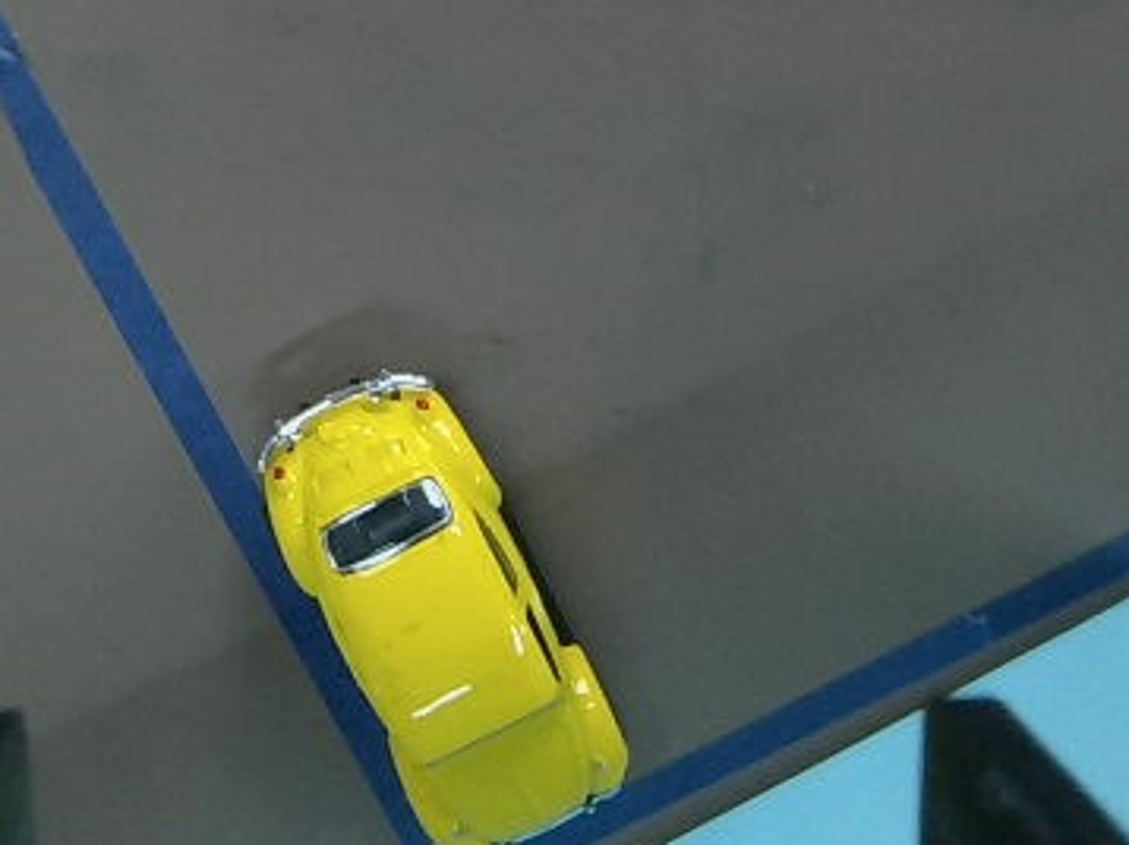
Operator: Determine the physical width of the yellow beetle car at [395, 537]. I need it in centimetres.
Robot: 4.2 cm
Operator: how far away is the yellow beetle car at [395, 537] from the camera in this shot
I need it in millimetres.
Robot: I'd say 290 mm.
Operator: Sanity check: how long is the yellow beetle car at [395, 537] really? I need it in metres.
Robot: I'd put the yellow beetle car at [395, 537] at 0.103 m.
